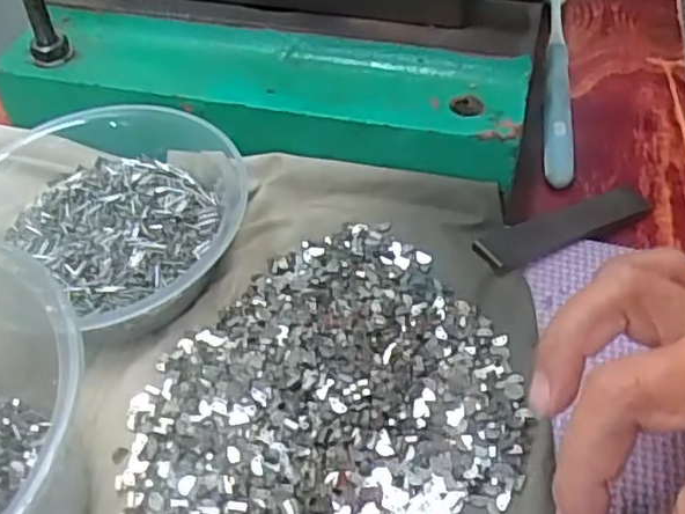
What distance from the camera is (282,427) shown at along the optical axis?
0.833 feet

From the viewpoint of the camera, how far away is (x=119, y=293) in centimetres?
28.7

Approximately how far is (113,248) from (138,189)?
0.038 metres

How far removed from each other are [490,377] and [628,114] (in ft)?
0.686

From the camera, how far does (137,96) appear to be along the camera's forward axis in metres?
0.341

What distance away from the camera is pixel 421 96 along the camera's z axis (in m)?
0.333

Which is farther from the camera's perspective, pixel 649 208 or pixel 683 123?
pixel 683 123

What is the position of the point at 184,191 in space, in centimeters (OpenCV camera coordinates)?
(-7.0, -2.9, 32.3)

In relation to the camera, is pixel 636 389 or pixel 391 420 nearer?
pixel 636 389

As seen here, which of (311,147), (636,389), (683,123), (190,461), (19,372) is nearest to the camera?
(636,389)

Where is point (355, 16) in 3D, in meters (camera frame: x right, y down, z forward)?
(0.006, -0.115, 0.352)

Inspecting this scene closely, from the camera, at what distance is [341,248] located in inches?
12.47

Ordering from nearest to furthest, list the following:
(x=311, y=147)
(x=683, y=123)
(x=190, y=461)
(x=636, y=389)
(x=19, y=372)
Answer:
(x=636, y=389), (x=190, y=461), (x=19, y=372), (x=311, y=147), (x=683, y=123)

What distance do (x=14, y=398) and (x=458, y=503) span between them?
0.173 m

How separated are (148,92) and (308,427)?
7.08 inches

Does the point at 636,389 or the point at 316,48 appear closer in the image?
the point at 636,389

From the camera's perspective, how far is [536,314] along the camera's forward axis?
30.8 centimetres

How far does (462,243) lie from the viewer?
32.3cm

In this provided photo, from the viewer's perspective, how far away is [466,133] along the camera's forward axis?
31.7 cm

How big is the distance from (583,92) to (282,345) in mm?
256

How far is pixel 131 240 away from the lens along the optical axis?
30.2 cm

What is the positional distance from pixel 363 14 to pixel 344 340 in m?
0.165

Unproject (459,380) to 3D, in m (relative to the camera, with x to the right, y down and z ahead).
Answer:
(0.044, 0.046, 0.275)
